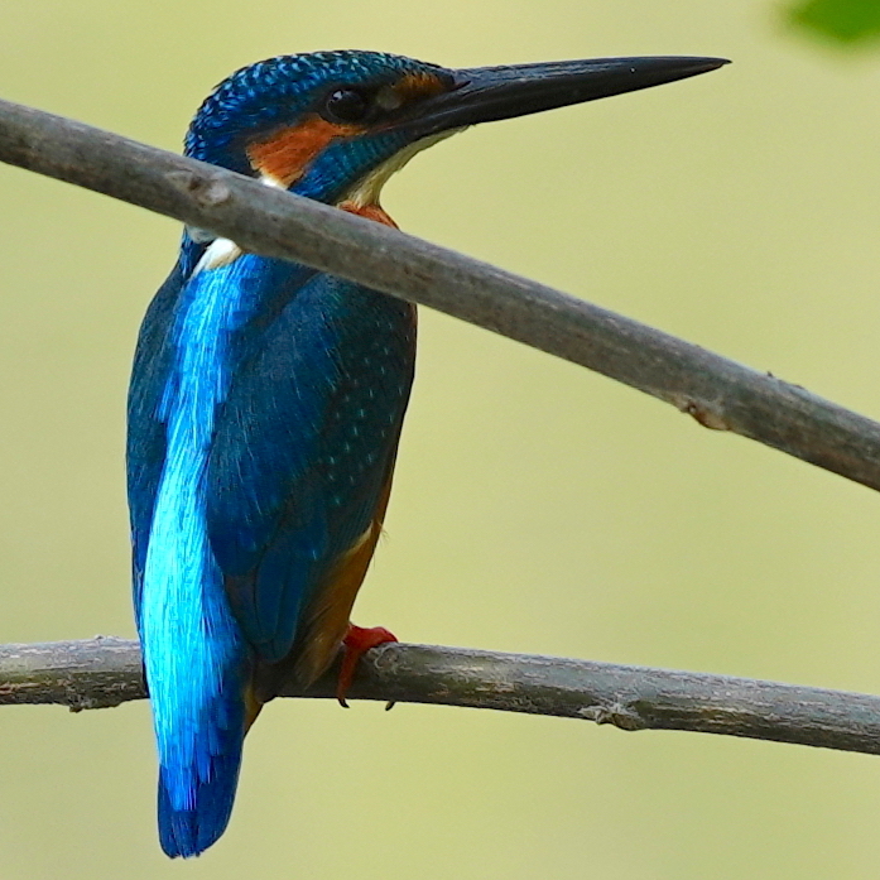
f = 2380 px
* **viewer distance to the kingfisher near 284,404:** 28.2 centimeters
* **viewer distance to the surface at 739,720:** 25.3 centimeters
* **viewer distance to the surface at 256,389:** 28.2 centimeters
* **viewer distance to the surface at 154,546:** 28.0 centimeters
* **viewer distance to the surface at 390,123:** 30.6 centimeters
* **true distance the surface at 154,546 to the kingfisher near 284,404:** 2.3 centimeters
